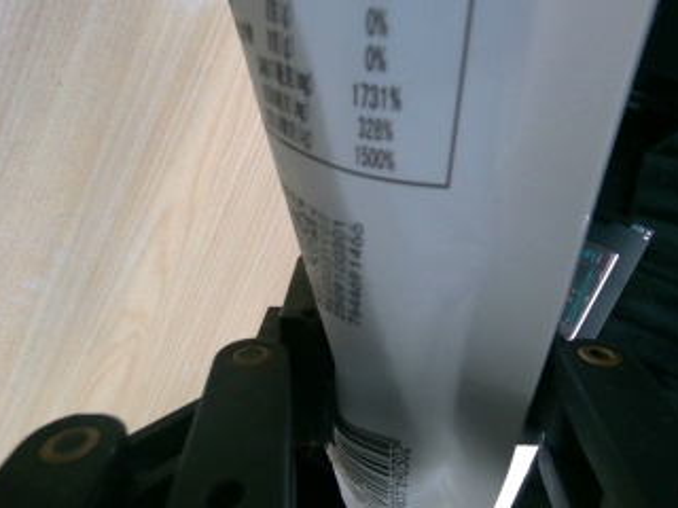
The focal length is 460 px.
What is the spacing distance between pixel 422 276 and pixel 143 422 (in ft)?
1.014

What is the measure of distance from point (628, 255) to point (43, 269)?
5.268 feet

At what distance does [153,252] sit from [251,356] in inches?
7.59

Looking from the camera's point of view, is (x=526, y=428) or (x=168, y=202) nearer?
(x=526, y=428)

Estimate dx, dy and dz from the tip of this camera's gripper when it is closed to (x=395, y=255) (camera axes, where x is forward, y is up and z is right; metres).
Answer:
(-0.050, 0.006, -0.006)

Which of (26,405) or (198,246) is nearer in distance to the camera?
(26,405)

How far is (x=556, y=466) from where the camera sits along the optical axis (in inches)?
2.75

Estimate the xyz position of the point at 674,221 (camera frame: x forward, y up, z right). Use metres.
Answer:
(1.589, 0.118, 1.207)

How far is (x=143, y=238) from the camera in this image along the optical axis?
0.773ft

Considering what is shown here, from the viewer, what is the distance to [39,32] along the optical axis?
0.151 m

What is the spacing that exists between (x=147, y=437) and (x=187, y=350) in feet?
0.896

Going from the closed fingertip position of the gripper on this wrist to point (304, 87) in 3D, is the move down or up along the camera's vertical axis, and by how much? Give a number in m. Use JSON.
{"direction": "up", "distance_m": 0.025}

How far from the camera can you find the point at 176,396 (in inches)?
13.43

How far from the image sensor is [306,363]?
0.274 feet

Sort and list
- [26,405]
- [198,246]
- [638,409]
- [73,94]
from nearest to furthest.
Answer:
[638,409], [73,94], [26,405], [198,246]

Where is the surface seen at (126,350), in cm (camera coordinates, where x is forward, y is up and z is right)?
(26.3, -5.4, -11.9)

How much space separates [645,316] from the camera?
170.6cm

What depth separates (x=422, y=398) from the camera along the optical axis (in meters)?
0.077

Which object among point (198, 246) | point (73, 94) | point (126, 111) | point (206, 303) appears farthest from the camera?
point (206, 303)

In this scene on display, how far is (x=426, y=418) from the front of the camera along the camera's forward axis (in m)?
0.079

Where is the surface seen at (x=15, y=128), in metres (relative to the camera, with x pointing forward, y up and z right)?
(0.158, 0.042, -0.108)

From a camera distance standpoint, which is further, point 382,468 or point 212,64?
point 212,64

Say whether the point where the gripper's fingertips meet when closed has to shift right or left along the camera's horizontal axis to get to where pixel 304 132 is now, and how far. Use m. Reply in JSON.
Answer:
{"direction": "left", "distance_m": 0.018}

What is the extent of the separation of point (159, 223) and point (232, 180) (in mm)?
56

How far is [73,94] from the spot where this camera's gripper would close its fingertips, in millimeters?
140

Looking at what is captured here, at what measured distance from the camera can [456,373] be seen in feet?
0.241

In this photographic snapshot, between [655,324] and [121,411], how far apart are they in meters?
1.967
